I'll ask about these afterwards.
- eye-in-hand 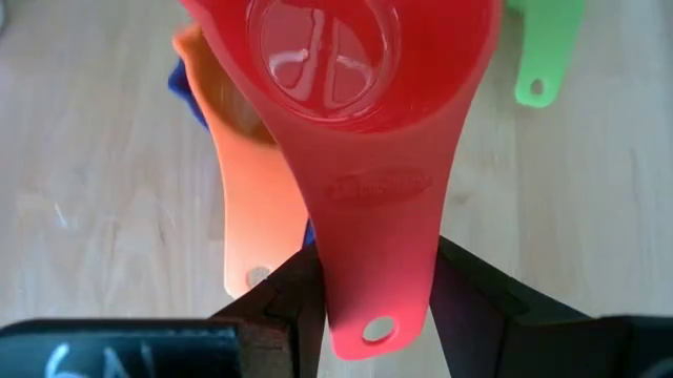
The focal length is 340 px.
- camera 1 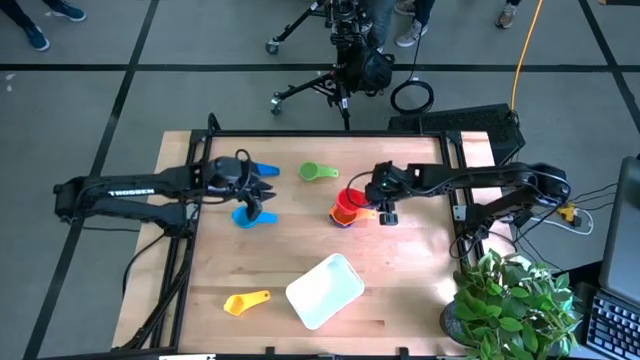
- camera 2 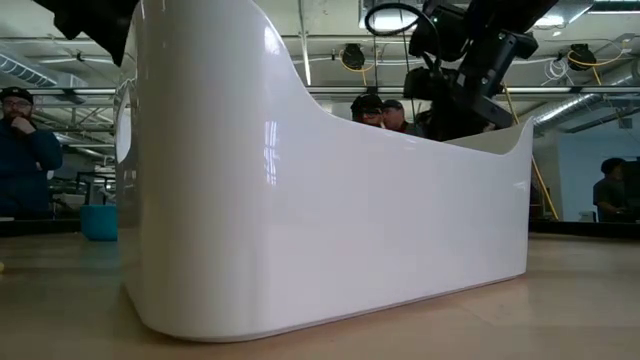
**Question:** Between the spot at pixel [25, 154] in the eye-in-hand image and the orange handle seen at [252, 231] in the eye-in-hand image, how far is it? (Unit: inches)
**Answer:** 5.2 inches

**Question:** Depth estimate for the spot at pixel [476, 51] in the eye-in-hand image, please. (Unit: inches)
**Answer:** 3.3 inches

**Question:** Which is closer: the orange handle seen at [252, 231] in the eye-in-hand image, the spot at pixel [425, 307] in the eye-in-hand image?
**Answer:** the spot at pixel [425, 307] in the eye-in-hand image

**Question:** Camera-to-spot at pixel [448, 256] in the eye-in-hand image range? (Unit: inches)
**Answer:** 3.4 inches

